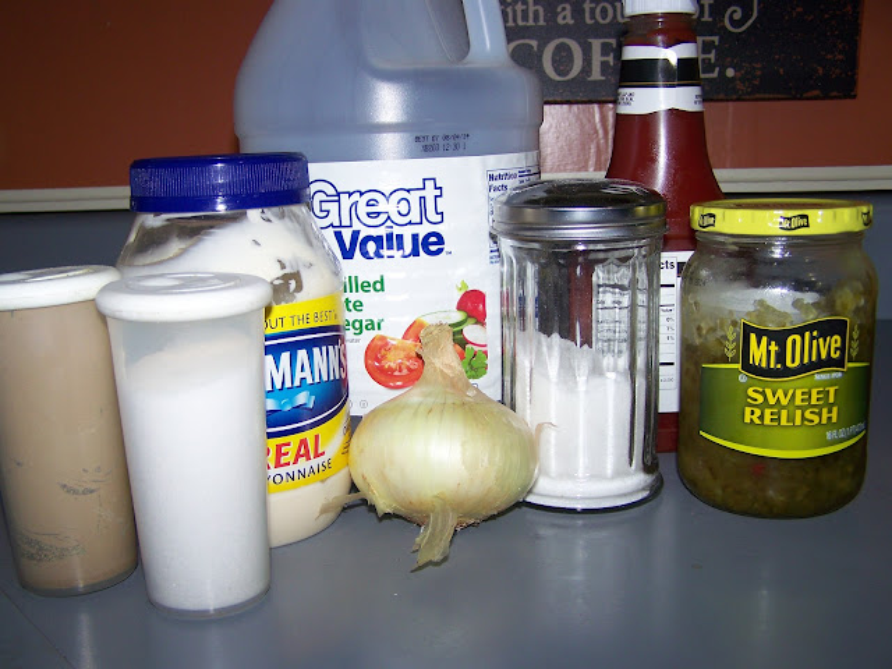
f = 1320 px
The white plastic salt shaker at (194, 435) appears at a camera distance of 0.52 m.
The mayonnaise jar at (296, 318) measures 0.09 m across.
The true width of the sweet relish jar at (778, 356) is 0.08 m.
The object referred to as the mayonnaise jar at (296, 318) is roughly 0.17 m long.
